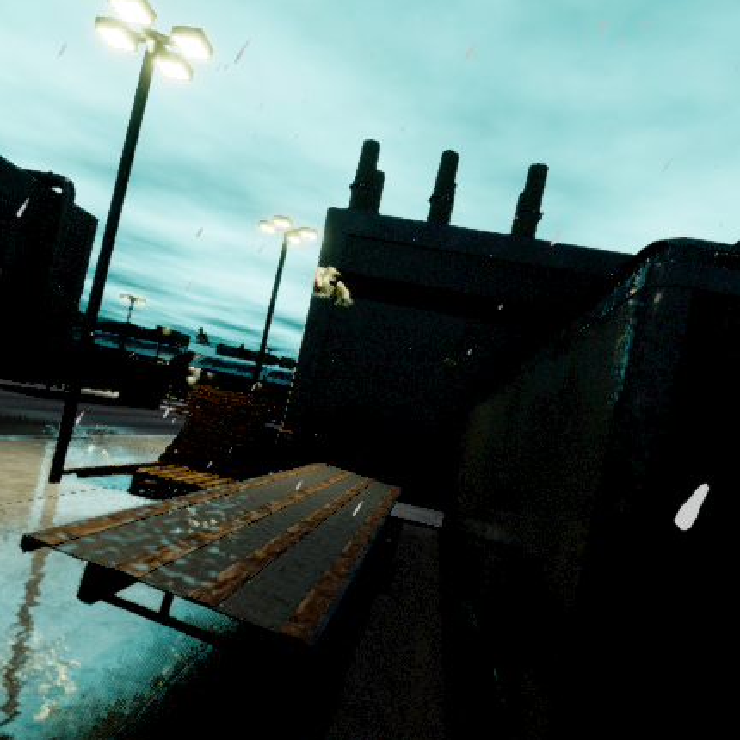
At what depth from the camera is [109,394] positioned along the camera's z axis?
165 ft

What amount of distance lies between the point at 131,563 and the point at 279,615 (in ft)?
3.58

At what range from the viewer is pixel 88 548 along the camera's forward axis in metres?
3.78

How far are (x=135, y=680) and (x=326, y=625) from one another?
2273 mm

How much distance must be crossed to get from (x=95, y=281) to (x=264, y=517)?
8002 millimetres

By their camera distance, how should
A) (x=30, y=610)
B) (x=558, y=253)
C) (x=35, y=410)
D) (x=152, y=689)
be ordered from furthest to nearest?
(x=35, y=410), (x=558, y=253), (x=30, y=610), (x=152, y=689)

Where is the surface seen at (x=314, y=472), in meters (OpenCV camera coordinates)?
(-1.18, 2.16, 11.39)

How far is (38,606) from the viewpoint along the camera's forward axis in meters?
5.70

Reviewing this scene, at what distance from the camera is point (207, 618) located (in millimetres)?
6339

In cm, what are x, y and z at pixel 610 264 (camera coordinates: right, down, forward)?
(906, -395, 2142)

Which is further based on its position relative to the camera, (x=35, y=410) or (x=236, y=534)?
(x=35, y=410)

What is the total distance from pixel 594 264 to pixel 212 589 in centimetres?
2094

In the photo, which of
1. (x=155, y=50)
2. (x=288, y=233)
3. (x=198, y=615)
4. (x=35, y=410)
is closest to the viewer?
(x=198, y=615)

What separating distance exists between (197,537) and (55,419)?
79.5 feet

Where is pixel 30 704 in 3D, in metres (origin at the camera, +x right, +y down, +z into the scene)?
(-2.65, 2.61, 4.05)

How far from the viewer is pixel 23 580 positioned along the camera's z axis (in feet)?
20.6

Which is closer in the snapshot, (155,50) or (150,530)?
(150,530)

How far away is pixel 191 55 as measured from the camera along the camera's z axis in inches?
491

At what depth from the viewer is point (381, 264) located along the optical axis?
22.7m

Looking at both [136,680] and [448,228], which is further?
[448,228]

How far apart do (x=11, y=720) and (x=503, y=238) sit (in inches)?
835

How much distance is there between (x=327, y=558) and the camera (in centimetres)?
538

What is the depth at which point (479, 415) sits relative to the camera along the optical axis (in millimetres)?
11148
